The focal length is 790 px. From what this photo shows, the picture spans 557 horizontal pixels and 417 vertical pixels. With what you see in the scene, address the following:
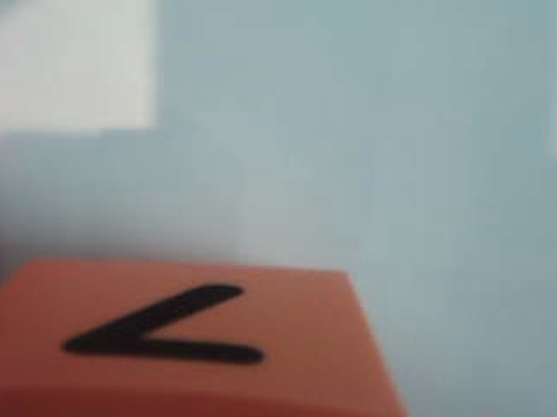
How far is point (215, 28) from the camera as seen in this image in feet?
0.46

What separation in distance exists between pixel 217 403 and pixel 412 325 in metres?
0.08

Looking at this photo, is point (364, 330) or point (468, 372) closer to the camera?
point (364, 330)

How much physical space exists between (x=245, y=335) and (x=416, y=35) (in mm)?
68

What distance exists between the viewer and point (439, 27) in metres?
0.14

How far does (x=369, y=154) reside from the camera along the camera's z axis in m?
0.14

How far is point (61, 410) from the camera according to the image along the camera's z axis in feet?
0.25

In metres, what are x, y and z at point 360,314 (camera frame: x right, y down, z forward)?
(0.011, 0.014, 0.110)

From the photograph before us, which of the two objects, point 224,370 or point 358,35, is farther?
point 358,35

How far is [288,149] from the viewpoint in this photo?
5.69 inches

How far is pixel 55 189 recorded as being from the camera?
15.1 centimetres

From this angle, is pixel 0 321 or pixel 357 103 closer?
pixel 0 321

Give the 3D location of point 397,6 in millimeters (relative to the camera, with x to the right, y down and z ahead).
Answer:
(21, -35, 137)

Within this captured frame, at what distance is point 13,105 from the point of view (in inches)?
5.80

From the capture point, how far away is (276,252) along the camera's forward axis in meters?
0.15

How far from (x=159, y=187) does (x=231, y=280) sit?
0.113 ft

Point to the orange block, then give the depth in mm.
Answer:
(142, 416), 76 mm
